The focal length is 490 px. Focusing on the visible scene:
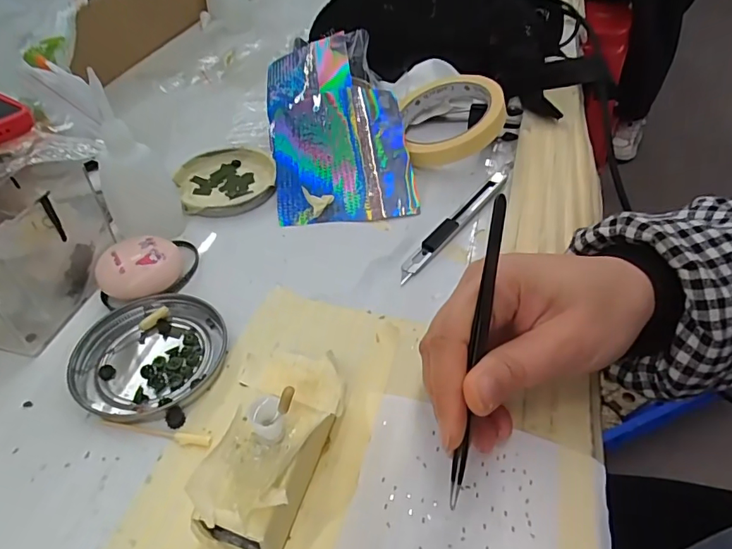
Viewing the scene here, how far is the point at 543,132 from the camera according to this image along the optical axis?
431 mm

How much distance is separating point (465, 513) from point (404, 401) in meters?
0.059

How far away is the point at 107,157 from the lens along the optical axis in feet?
0.984

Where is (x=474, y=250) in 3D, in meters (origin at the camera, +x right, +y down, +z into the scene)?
(0.073, -0.016, 0.330)

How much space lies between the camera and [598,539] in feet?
0.669

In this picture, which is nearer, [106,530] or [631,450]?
[106,530]

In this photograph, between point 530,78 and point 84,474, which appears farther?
point 530,78

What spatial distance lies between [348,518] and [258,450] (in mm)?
51

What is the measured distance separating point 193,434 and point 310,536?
76 mm

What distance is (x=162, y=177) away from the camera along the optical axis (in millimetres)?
323

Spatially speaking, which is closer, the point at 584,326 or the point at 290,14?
the point at 584,326

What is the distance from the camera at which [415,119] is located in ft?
1.451

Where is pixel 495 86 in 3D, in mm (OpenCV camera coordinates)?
(107, -155, 404)

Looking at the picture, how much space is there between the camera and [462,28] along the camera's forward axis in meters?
0.508

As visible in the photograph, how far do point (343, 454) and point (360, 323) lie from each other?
0.263ft

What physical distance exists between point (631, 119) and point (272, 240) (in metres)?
1.865

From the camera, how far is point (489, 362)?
7.98 inches

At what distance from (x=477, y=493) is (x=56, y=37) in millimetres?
424

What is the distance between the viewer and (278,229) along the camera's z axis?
0.347 metres

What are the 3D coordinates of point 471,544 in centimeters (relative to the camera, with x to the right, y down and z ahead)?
(4.3, 11.0, 20.1)

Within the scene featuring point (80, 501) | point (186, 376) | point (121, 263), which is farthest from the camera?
point (121, 263)

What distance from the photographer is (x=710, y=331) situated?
0.741 feet

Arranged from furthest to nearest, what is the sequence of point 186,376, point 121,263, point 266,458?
1. point 121,263
2. point 186,376
3. point 266,458
